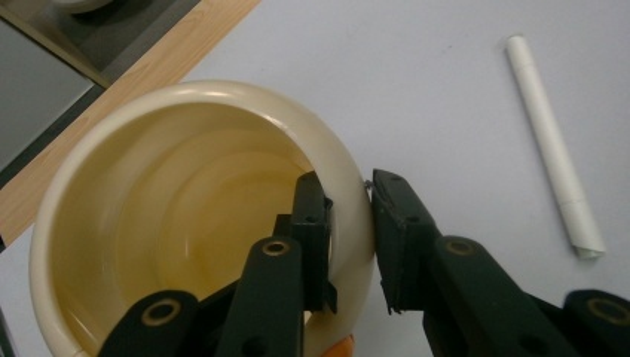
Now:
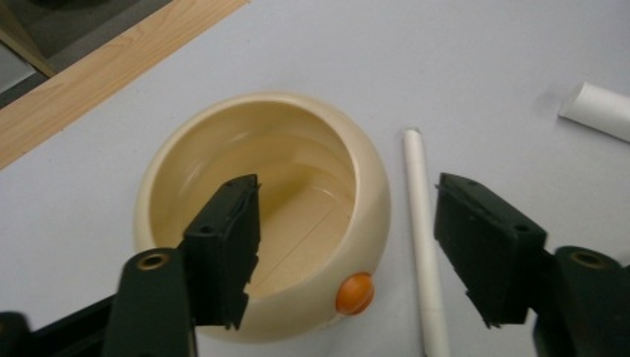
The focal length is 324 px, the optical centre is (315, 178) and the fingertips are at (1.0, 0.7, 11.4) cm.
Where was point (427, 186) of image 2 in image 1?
[544, 88]
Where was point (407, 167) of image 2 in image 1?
[517, 74]
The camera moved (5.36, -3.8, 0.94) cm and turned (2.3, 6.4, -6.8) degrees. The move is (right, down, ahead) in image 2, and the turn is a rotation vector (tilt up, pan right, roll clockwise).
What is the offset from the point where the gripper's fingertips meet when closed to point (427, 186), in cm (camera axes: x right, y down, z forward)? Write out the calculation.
In image 1: (544, 88)
Lens distortion: small
Without the rotation = (544, 88) rotated by (-2.3, -6.4, 6.8) degrees = (499, 131)
Disparity in x = 499 - 427 = 72 px
Pixels from centre = 499 - 315 = 184 px
Depth = (focal length · move right - pixels from centre · move ahead) / disparity = (324 · 5.36 - 184 · 0.94) / 72 = (1736.64 - 172.96) / 72 = 1563.68 / 72 = 21.7 cm
Right of the camera = (x - centre x) · depth / focal length = (427 - 315) · 21.7 / 324 = 7.5 cm
Down from the camera = (y - centre y) · depth / focal length = (186 - 178) · 21.7 / 324 = 0.5 cm
From the fingertips = (right, down, depth) - fingertips = (7.5, 0.5, 21.7) - (1.0, 0.7, 11.4) = (6.5, -0.2, 10.3) cm
Between the fingers? no
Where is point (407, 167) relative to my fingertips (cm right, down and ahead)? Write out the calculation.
In image 1: (517, 74)
Lens distortion: small
Without the rotation = (517, 74) rotated by (-2.3, -6.4, 6.8) degrees = (477, 115)
Disparity in x = 477 - 407 = 70 px
Pixels from centre = 477 - 315 = 162 px
Depth = (focal length · move right - pixels from centre · move ahead) / disparity = (324 · 5.36 - 162 · 0.94) / 70 = (1736.64 - 152.28) / 70 = 1584.36 / 70 = 22.6 cm
Right of the camera = (x - centre x) · depth / focal length = (407 - 315) · 22.6 / 324 = 6.4 cm
Down from the camera = (y - centre y) · depth / focal length = (167 - 178) · 22.6 / 324 = -0.8 cm
From the fingertips = (right, down, depth) - fingertips = (6.4, -0.8, 22.6) - (1.0, 0.7, 11.4) = (5.4, -1.5, 11.2) cm
Between the fingers? no
